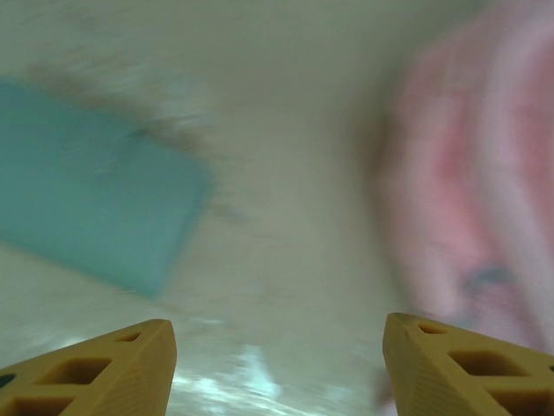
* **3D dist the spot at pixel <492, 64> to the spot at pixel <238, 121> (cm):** 12.6
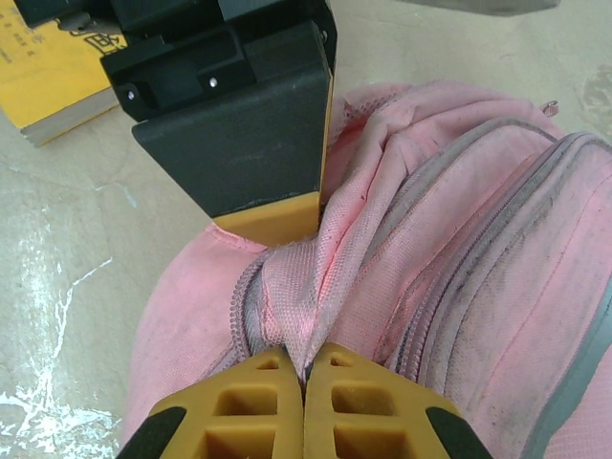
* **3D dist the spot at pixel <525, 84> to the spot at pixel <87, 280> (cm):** 35.8
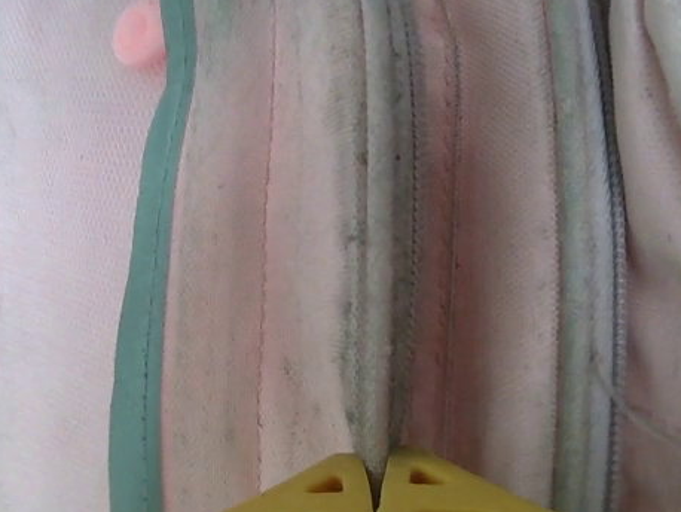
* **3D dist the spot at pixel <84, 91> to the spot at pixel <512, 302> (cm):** 12.4
